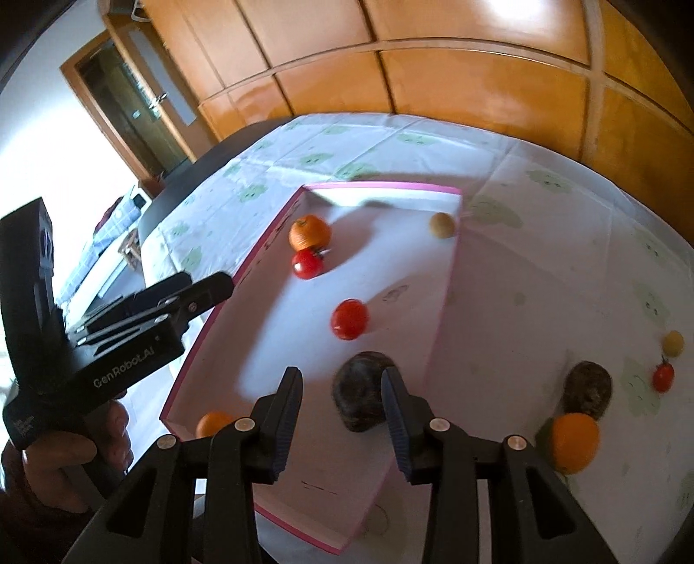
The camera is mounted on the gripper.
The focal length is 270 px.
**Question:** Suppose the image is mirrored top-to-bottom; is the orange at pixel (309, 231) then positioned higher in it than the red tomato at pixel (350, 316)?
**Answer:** no

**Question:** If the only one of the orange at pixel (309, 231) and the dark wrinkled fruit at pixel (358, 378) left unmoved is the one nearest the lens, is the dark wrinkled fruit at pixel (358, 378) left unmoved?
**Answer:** yes

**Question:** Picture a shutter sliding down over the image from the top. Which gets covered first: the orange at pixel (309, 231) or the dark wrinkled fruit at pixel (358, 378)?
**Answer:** the orange

